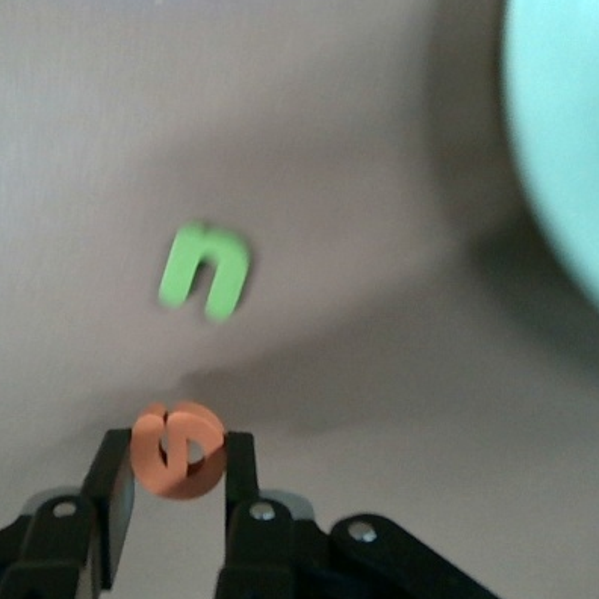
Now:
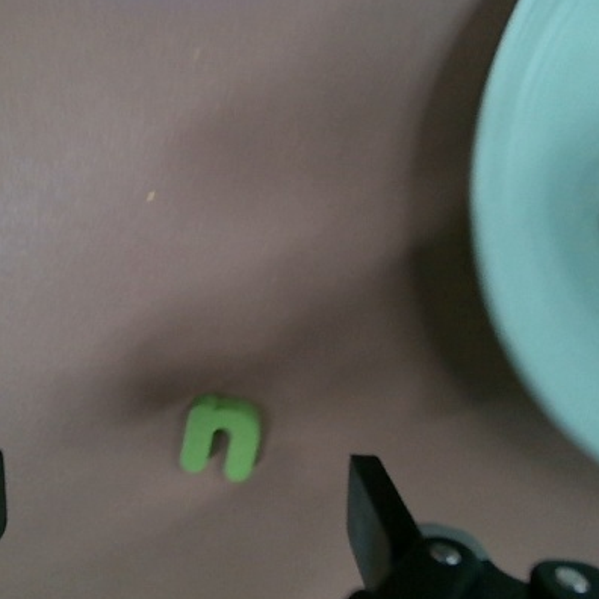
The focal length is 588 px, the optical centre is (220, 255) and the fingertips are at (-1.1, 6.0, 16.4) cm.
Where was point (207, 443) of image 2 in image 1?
[190, 272]
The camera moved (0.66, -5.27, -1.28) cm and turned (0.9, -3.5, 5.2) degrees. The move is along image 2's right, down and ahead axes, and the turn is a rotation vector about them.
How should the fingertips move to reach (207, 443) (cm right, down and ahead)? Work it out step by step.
In image 1: (190, 272)
Lens distortion: small
Corrected for the turn = (190, 272) rotated by (-0.9, 3.5, -5.2) degrees = (228, 282)
Disparity in y = 282 − 443 = -161 px
Pixels from centre = 282 − 255 = 27 px
Depth = (focal length × move down − pixels from centre × move ahead) / disparity = (588 × (-5.27) − 27 × (-1.28)) / (-161) = (-3098.76 − (-34.56)) / (-161) = -3064.2 / (-161) = 19.0 cm
Right of the camera = (x − centre x) × depth / focal length = (207 − 220) × 19.0 / 588 = -0.4 cm
Down from the camera = (y − centre y) × depth / focal length = (443 − 255) × 19.0 / 588 = 6.1 cm
Offset = (right, down, depth) − fingertips = (-0.4, 6.1, 19.0) − (-1.1, 6.0, 16.4) = (0.7, 0.1, 2.6) cm
Between the fingers? no
